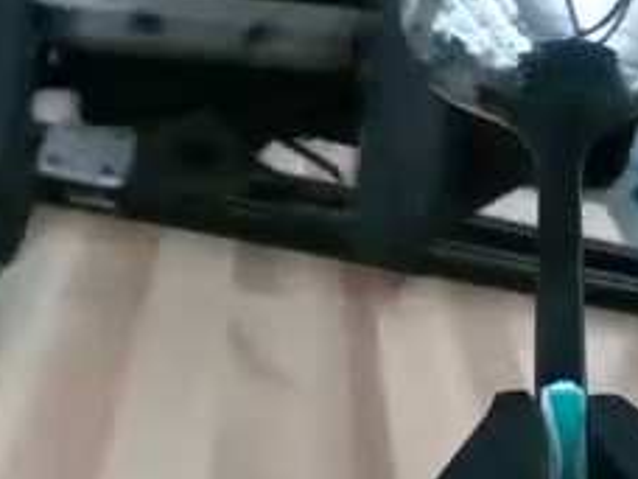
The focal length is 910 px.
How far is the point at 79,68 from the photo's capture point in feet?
0.606

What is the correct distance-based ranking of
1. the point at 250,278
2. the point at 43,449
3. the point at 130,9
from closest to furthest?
1. the point at 130,9
2. the point at 43,449
3. the point at 250,278

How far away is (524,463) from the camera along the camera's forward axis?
81mm

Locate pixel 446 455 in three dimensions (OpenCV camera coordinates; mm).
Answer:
(65, 109, 452)

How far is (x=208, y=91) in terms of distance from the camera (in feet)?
0.625

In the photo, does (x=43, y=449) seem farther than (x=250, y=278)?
No

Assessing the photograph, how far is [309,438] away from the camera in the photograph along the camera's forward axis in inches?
17.41

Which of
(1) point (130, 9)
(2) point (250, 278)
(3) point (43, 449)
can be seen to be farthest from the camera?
(2) point (250, 278)

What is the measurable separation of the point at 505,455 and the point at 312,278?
0.489 m

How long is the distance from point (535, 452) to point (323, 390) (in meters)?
0.398

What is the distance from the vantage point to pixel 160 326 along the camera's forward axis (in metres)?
0.496

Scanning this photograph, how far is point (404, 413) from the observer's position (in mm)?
475

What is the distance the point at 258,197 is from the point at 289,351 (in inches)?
5.53

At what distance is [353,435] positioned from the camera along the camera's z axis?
451 millimetres

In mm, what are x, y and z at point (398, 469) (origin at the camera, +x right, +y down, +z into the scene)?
(39, 112, 437)

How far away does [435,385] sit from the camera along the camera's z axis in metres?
0.501

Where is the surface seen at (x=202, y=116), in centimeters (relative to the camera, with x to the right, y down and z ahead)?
(-2.3, -2.5, 19.7)

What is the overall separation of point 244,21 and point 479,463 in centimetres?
11.7

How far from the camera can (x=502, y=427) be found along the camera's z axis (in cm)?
9.2

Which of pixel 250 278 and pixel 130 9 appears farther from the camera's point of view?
pixel 250 278

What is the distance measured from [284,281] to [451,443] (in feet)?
0.514

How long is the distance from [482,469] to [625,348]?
1.779 feet
